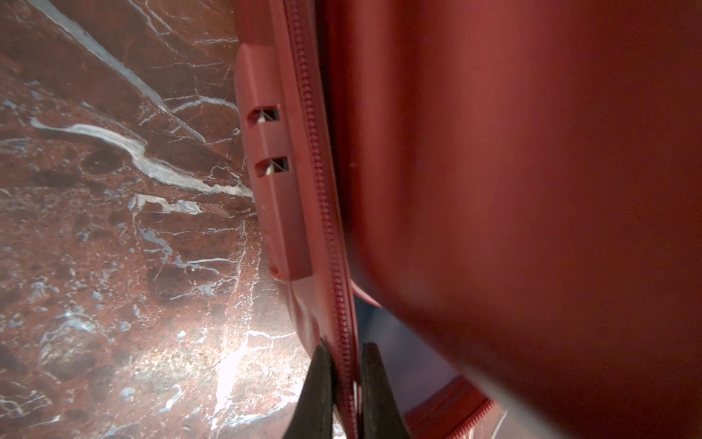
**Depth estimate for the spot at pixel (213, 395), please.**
Estimated at 0.168 m.

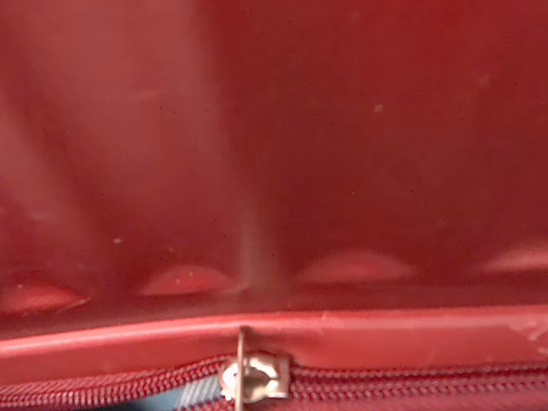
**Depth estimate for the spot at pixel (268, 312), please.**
Estimated at 0.085 m.

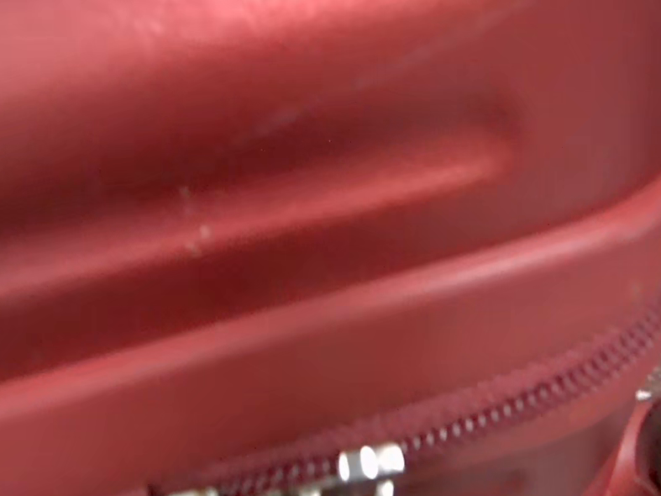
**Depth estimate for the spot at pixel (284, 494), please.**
Estimated at 0.080 m.

